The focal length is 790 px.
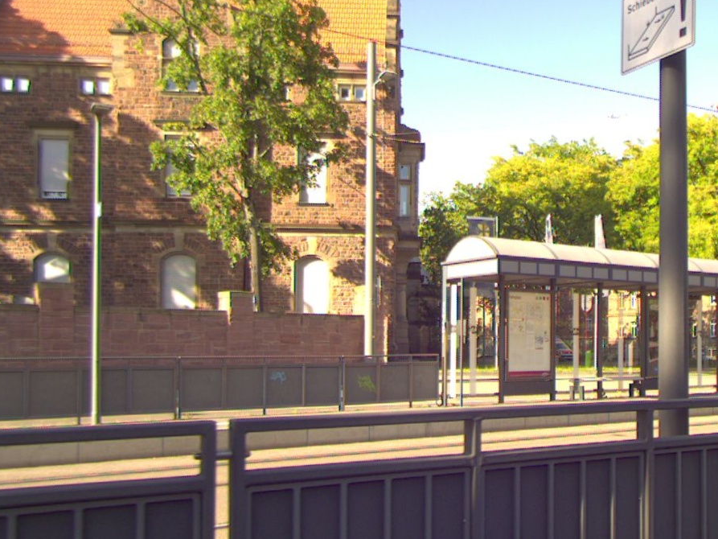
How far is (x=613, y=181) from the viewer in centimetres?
4090

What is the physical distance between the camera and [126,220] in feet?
112

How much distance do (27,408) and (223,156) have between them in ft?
52.9

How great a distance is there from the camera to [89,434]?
34.1 feet

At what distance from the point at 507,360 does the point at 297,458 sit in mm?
7395

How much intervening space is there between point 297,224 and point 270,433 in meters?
23.3

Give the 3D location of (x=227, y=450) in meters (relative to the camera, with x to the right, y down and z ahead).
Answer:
(-1.67, 2.27, 10.55)

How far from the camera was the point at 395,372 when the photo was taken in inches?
589

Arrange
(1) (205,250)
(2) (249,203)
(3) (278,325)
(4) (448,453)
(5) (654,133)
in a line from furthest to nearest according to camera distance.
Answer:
(1) (205,250) → (2) (249,203) → (3) (278,325) → (4) (448,453) → (5) (654,133)

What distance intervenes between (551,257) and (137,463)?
8.17 meters

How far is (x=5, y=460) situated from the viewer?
985 cm

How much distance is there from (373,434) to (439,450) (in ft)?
6.27

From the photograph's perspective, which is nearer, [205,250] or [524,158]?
[205,250]

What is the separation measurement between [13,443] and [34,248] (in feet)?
88.3

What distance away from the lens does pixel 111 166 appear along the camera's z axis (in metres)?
35.1

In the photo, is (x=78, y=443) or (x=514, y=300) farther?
(x=514, y=300)

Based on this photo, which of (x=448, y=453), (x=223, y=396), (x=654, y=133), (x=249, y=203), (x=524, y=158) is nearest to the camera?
(x=654, y=133)

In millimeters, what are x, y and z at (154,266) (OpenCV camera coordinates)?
(-8181, -52, 34001)

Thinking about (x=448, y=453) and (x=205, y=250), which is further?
(x=205, y=250)

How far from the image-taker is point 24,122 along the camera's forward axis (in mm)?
35497

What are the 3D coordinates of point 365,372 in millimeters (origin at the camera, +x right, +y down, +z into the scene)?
(138, 1843, 14678)

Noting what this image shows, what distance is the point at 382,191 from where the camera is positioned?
34.2 meters

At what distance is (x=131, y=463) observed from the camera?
10123mm
